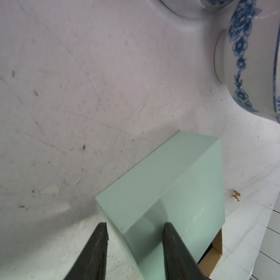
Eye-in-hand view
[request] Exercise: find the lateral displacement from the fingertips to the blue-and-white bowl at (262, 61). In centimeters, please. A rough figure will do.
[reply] Probably 8 centimeters right.
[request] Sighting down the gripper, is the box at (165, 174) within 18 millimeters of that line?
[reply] no
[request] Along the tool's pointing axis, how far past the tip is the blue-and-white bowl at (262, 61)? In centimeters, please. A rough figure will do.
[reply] I'd say 5 centimeters.
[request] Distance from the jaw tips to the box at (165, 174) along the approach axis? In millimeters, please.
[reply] The box at (165, 174): 16 millimeters.
